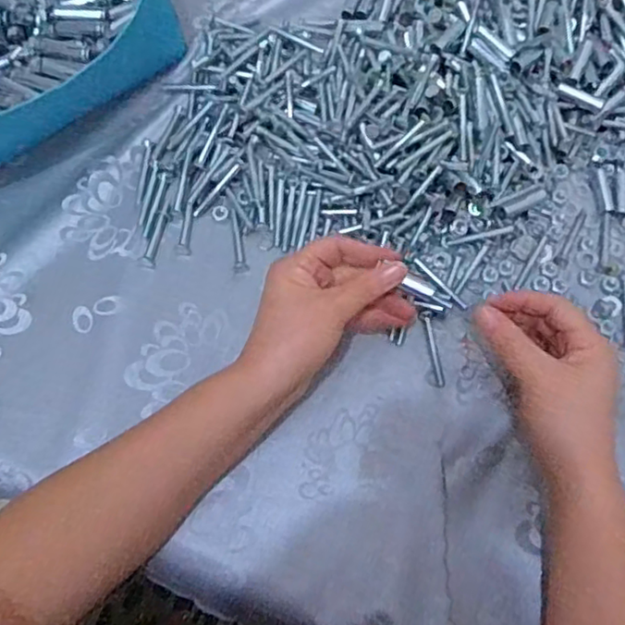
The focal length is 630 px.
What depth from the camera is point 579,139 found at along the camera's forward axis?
0.524 meters

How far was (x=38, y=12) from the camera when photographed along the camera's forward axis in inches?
20.16

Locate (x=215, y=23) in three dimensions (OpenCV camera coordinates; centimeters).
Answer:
(-8.6, -25.6, 55.9)

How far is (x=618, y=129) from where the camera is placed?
0.530 m

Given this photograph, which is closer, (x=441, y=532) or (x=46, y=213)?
(x=441, y=532)

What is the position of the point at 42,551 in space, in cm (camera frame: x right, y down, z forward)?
(-14.8, 13.1, 34.5)

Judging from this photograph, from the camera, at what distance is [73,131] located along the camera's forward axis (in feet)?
1.692

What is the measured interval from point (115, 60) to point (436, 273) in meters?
0.310

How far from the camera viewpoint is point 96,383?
17.32 inches

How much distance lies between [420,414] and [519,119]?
0.252 m

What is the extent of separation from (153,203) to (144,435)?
0.200m

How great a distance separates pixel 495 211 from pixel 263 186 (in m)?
0.184

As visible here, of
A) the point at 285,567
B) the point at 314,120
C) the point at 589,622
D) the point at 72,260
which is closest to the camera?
the point at 589,622

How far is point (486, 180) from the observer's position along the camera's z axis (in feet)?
1.639

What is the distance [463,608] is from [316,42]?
1.511 feet

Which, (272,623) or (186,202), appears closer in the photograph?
(272,623)

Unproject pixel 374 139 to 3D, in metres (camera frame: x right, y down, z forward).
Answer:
(0.049, -0.137, 0.499)

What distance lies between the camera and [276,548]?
0.408 m

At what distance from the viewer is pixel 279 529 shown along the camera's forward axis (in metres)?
0.412

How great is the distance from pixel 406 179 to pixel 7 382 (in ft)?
1.080

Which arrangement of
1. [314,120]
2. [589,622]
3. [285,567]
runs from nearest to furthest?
[589,622] < [285,567] < [314,120]

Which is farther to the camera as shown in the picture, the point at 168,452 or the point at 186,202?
the point at 186,202

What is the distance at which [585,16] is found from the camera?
1.731ft
